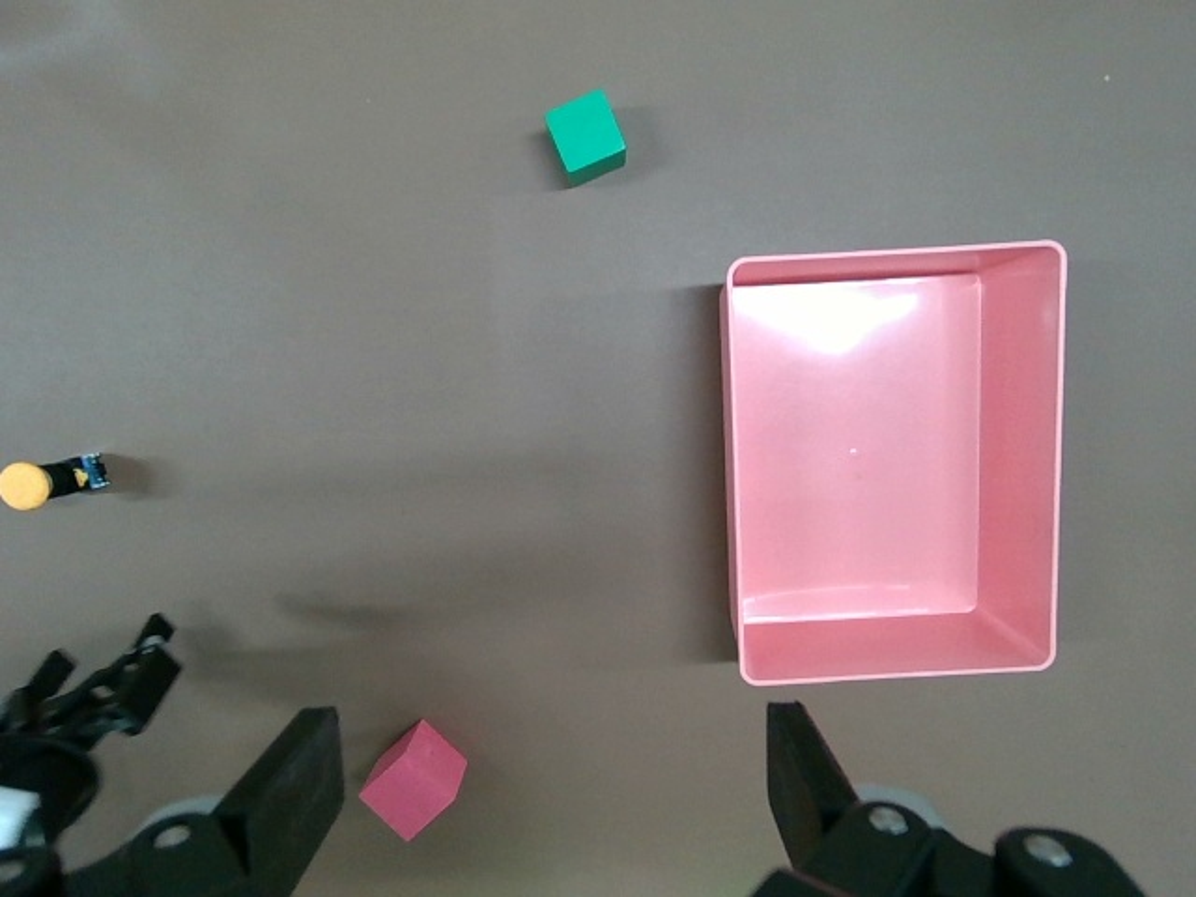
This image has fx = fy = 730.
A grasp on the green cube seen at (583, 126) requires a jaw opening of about 49 millimeters.
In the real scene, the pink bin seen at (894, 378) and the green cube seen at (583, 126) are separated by 332 millimeters, point to point.
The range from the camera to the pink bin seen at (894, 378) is 620 millimeters.
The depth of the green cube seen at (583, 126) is 560 millimeters.
